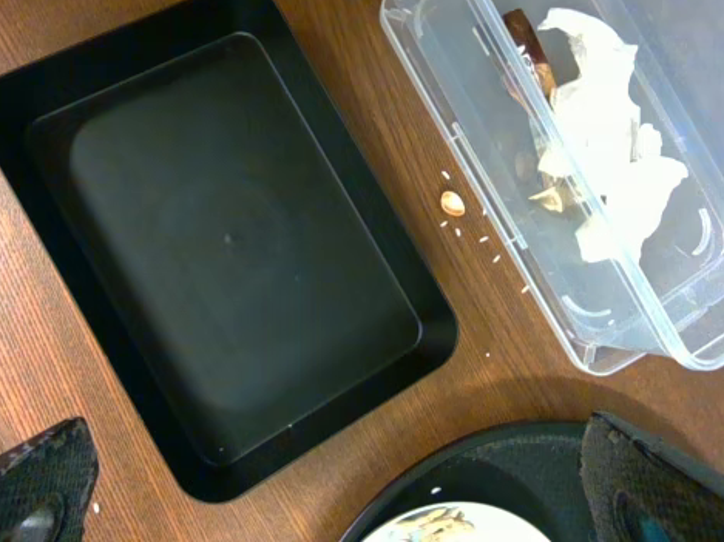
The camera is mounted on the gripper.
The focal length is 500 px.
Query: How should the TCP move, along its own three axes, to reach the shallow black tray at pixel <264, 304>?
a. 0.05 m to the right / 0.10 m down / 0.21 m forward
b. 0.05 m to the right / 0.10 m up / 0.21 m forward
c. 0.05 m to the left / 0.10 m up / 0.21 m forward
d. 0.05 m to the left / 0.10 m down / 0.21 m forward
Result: d
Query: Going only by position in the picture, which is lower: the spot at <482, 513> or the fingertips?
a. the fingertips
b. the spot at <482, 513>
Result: b
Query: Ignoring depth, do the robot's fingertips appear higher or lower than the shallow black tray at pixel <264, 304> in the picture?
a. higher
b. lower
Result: b
